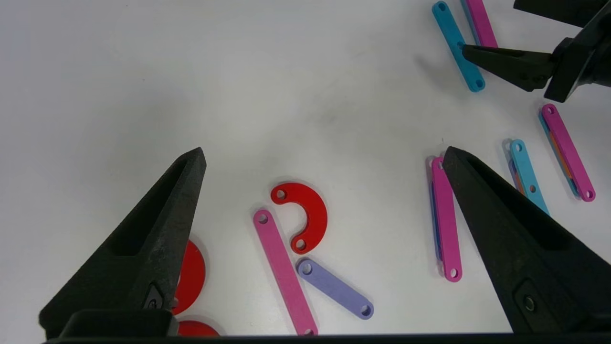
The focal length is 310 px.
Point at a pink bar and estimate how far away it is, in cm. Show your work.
Position in the image: (442, 189)
Edge pixels: (438, 157), (453, 281)
Apparent size = √((453 − 438)² + (281 − 157)²) = 125 px
Physical size ≈ 13.0 cm
Depth = focal length × physical size / apparent size = 310 × 13.0 / 125 = 32.2 cm
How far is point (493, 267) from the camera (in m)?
0.093
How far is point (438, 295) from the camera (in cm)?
32.0
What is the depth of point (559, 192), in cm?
37.4
